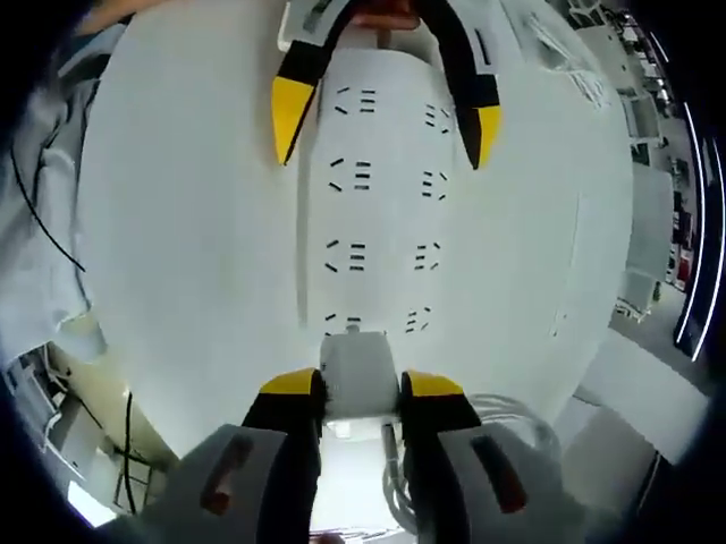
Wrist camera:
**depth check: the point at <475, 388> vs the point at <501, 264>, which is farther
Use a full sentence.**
Between the point at <475, 388> and the point at <501, 264>, the one lying at greater depth is the point at <475, 388>.

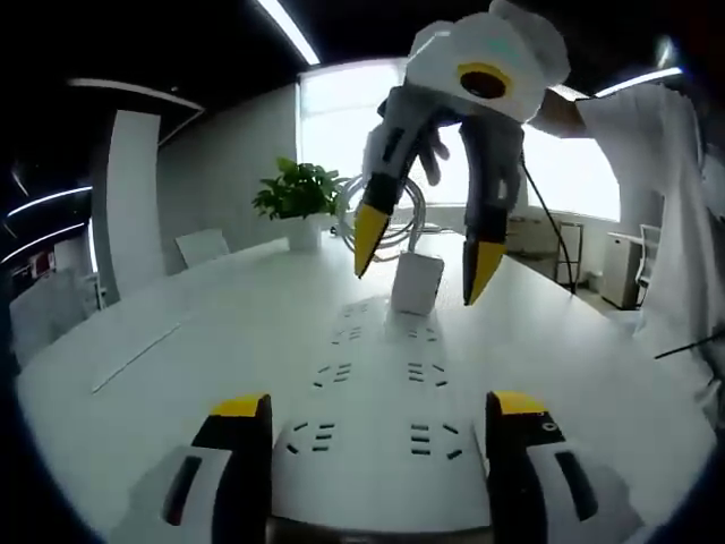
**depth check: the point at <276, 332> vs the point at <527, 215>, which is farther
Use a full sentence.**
Between the point at <276, 332> and the point at <527, 215>, the one lying at greater depth is the point at <527, 215>.

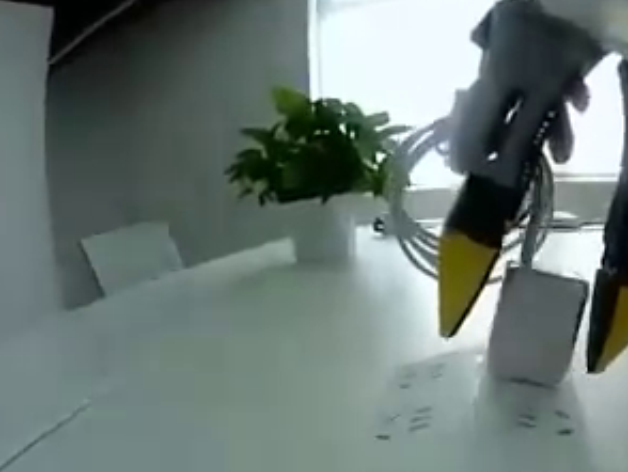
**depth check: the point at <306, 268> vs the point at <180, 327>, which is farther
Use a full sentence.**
Between the point at <306, 268> and the point at <180, 327>, the one lying at greater depth is the point at <306, 268>.

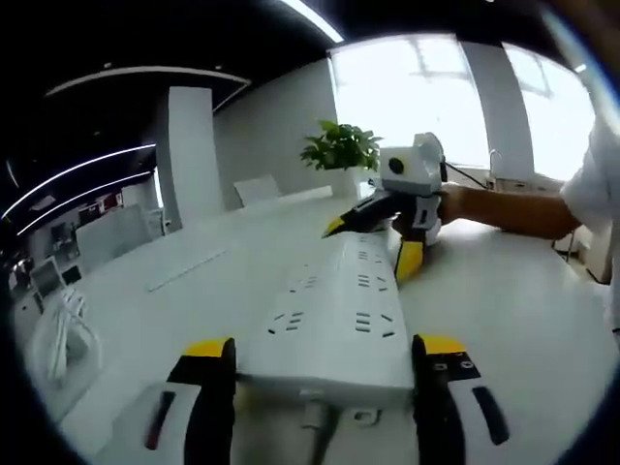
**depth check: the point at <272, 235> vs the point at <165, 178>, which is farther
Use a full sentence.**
Between the point at <272, 235> and the point at <165, 178>, the one lying at greater depth is the point at <165, 178>.

